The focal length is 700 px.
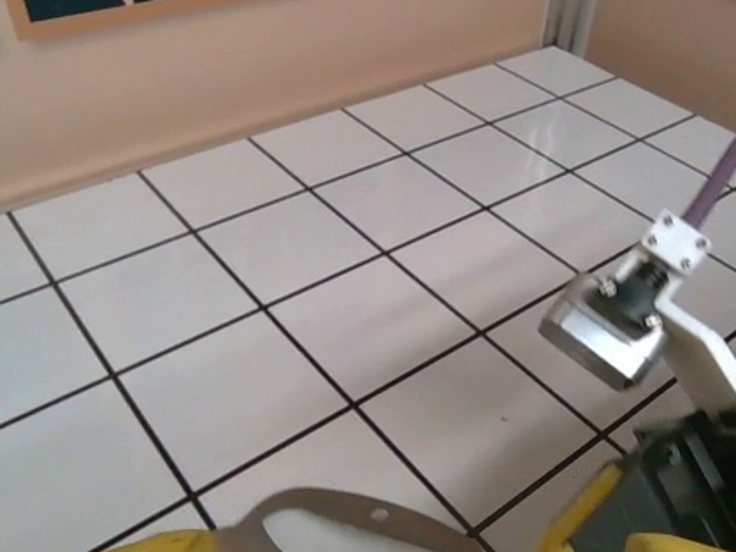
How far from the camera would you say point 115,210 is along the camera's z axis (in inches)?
21.05

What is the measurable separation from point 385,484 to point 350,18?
477mm

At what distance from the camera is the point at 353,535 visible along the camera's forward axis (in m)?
0.33

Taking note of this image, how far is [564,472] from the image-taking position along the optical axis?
0.36 meters

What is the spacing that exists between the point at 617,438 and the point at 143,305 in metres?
0.30

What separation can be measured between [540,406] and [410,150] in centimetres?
29.3

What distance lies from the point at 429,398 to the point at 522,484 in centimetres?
7.4

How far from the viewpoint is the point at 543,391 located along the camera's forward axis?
0.40 metres

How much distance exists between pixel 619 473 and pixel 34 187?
50.7 centimetres

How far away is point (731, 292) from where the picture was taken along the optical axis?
18.76 inches

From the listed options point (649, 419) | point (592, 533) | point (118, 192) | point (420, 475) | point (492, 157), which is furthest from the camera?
point (492, 157)

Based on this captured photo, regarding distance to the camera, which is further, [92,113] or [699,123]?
[699,123]

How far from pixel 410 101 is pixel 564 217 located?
8.73 inches

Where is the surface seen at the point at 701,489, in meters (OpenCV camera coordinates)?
(0.110, 0.070, 0.219)

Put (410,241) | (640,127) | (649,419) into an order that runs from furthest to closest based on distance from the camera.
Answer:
(640,127) > (410,241) > (649,419)

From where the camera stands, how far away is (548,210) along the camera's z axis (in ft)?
1.80

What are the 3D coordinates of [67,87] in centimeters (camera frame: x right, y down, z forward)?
(-23.0, -14.4, 55.3)

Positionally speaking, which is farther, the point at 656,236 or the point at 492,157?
the point at 492,157

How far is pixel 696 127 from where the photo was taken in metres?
0.66

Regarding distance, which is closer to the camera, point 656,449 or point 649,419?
point 656,449

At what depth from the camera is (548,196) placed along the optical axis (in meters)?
0.56

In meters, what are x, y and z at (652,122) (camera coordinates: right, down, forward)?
(0.279, -0.150, 0.671)

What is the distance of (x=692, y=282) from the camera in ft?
1.59
